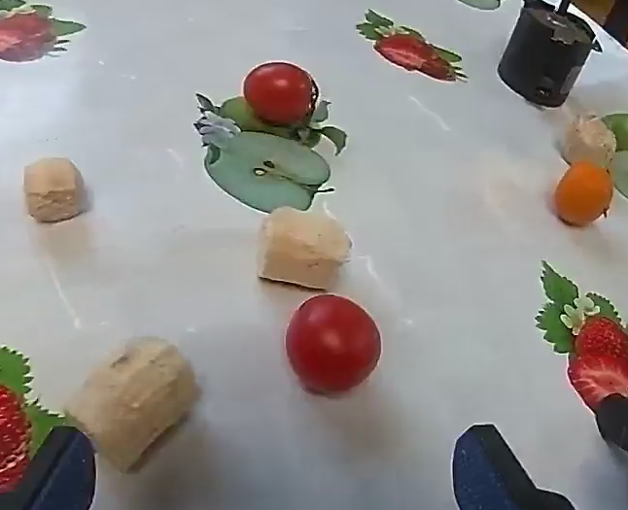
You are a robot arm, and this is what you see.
In the comparison between the spot at (236, 456) and the spot at (383, 100), the closer to the camera is the spot at (236, 456).
In the comparison between the spot at (296, 438) and the spot at (178, 95), the closer to the camera is the spot at (296, 438).
In the comparison between the spot at (171, 170) and the spot at (320, 227), the closer to the camera is the spot at (320, 227).
The spot at (502, 261) lies at roughly 27.8 centimeters from the camera.
As the crow flies, the spot at (236, 456) to the spot at (178, 95) is 19.4 centimeters.
